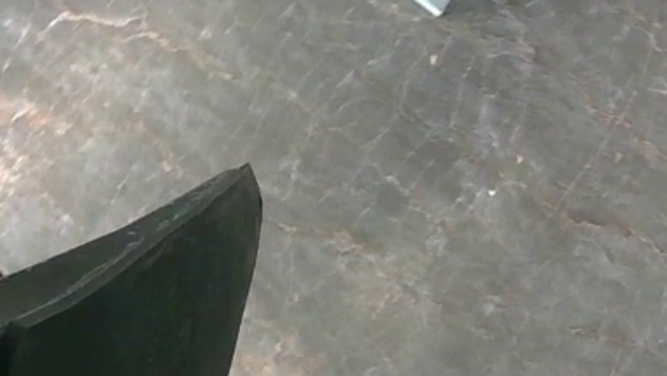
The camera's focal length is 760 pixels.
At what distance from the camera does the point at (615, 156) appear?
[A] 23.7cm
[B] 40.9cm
[B]
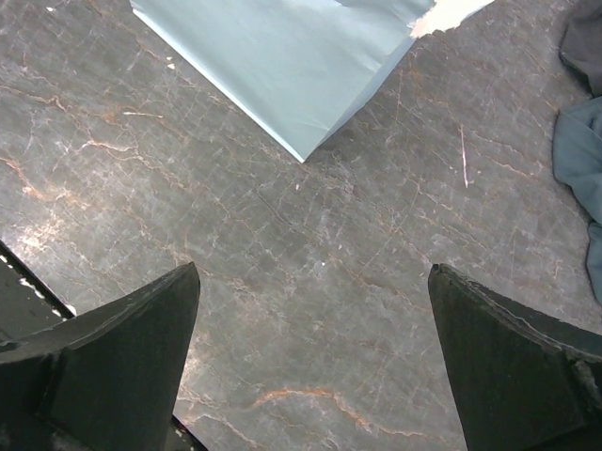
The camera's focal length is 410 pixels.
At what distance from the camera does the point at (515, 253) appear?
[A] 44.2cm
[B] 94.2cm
[A]
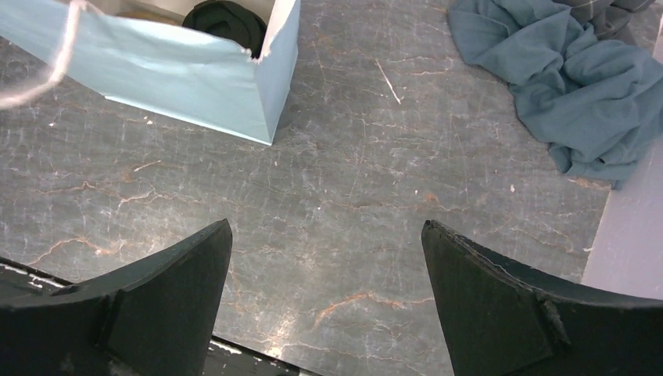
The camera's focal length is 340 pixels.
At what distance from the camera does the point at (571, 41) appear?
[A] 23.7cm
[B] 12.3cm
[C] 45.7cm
[C]
